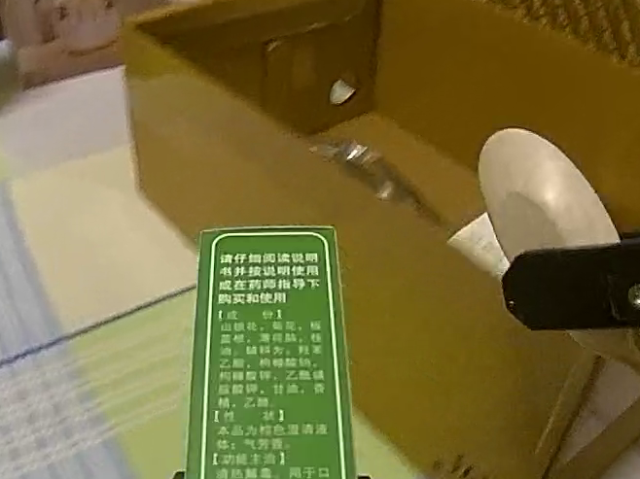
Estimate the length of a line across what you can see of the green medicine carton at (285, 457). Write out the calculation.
Physical span ≈ 2.9 cm
Edge pixels: (186, 457), (354, 457)
Span in pixels = 354 − 186 = 168 px
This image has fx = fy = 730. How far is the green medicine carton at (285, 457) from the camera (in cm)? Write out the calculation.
Depth = focal length × physical span / span in pixels = 730 × 2.9 / 168 = 12.6 cm
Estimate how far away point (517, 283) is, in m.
0.16
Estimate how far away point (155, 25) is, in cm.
40.3
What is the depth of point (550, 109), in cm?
42.0
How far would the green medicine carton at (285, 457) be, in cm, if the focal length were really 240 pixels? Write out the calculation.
Depth = focal length × physical span / span in pixels = 240 × 2.9 / 168 = 4.1 cm
